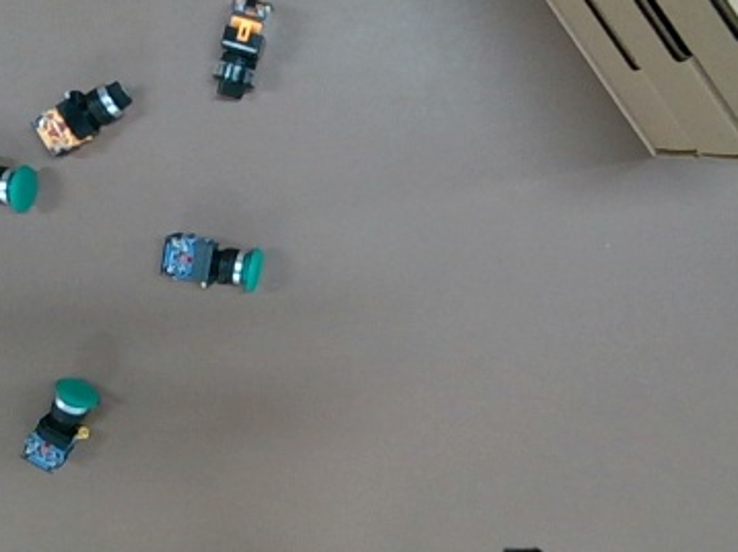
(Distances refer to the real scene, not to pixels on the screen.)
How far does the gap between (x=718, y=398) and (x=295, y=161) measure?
1.362ft

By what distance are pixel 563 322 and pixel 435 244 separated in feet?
0.42

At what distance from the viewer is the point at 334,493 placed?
2.325ft

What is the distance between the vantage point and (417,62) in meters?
0.65

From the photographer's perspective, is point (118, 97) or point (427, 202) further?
point (427, 202)

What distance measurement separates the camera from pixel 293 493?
2.321 ft

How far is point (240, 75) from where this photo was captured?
2.028ft

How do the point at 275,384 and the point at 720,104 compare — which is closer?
the point at 720,104

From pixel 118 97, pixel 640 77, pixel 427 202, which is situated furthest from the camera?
pixel 427 202

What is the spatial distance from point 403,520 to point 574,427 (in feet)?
0.56

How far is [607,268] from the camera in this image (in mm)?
680

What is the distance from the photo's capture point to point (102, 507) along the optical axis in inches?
27.74

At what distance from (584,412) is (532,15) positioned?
337 mm

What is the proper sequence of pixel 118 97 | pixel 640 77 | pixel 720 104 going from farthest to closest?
pixel 118 97, pixel 640 77, pixel 720 104

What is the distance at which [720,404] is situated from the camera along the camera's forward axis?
27.71 inches

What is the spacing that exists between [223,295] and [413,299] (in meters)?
0.16

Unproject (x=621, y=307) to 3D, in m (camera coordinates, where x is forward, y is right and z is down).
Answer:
(0.686, 0.212, 0.027)

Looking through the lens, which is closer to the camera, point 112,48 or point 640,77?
point 640,77

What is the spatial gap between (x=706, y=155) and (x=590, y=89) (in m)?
0.12

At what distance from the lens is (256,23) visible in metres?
0.61

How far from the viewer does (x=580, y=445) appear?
707 millimetres

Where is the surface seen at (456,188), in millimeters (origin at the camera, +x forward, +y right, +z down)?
(665, 71, -72)

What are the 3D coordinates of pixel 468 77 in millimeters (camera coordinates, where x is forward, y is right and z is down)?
(650, 80, -161)
